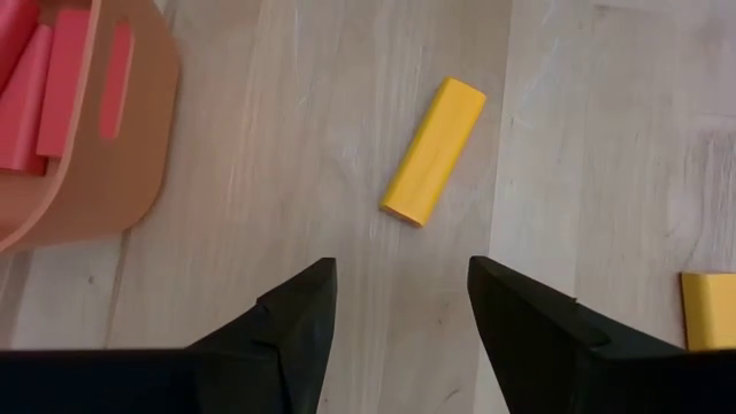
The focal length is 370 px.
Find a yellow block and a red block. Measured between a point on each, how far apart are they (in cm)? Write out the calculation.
Yellow block: at (412, 194), depth ≈ 18.2 cm
Red block: at (21, 97), depth ≈ 18.2 cm
Difference in the image plane ≈ 19.9 cm
Depth difference = 18.2 - 18.2 = 0.0 cm
Distance = sqrt(difference in the image plane^2 + depth difference^2) = sqrt(19.9^2 + 0.0^2) = 19.9 cm
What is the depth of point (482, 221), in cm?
19.5
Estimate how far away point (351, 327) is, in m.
0.188
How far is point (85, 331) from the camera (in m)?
0.186
